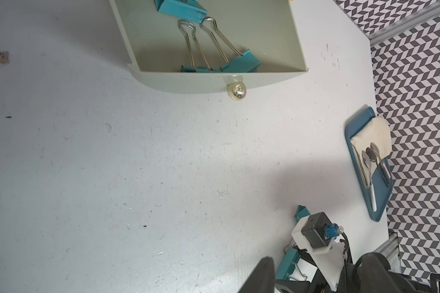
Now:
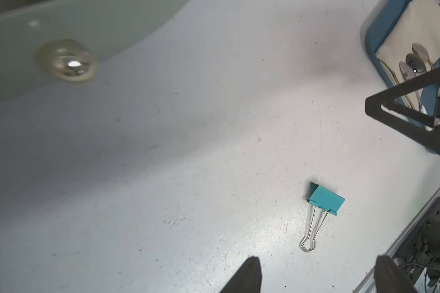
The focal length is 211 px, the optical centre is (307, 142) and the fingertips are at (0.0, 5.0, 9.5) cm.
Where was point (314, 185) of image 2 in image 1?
[301, 207]
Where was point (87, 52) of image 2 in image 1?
[245, 90]
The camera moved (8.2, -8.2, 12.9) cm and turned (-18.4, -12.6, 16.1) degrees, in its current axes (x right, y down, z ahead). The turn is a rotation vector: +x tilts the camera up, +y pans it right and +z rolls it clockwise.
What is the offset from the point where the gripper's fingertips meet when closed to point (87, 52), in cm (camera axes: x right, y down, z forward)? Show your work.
In image 1: (245, 90)
Lens distortion: small
Without the rotation = (245, 90) rotated by (18.4, 12.6, -16.1) degrees = (266, 30)
Parallax in x = 266 - 87 = 179 px
Pixels from centre = 266 - 307 = -41 px
Depth = (focal length * move right - pixels from centre * move ahead) / parallax = (211 * 8.2 - (-41) * 12.9) / 179 = (1730.2 - (-528.9)) / 179 = 2259.1 / 179 = 12.6 cm
Right of the camera: about -13.2 cm
Down from the camera: about -5.1 cm
From the fingertips = (right, down, depth) - fingertips = (-13.2, -5.1, 12.6) - (0.0, 5.0, 9.5) = (-13.2, -10.1, 3.1) cm
Between the fingers? no
